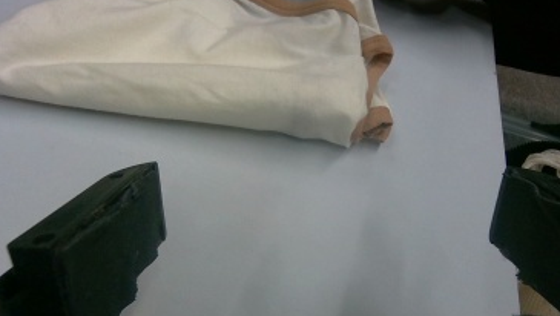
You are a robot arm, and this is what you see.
[INFO] the cloth located at (194, 65) depth (from camera): 0.184 m
[INFO] pixel (493, 279) depth (from camera): 0.141 m
[INFO] pixel (543, 82) depth (from camera): 1.295 m
[INFO] pixel (172, 3) depth (from camera): 0.227 m
[INFO] pixel (175, 307) depth (from camera): 0.125 m
[INFO] pixel (20, 224) depth (from camera): 0.143 m
[INFO] measured depth of pixel (114, 304): 0.071 m
